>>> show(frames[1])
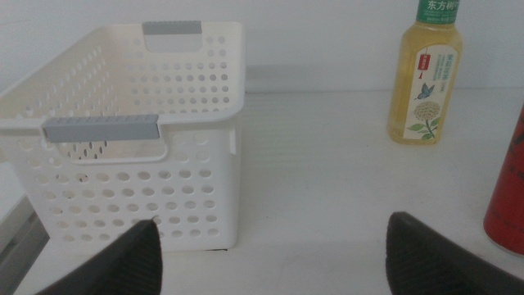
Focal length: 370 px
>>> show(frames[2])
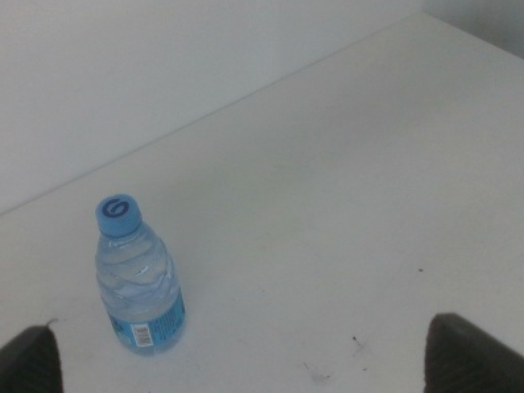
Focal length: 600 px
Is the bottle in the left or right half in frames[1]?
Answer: right
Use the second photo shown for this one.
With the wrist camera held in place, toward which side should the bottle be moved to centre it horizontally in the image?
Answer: right
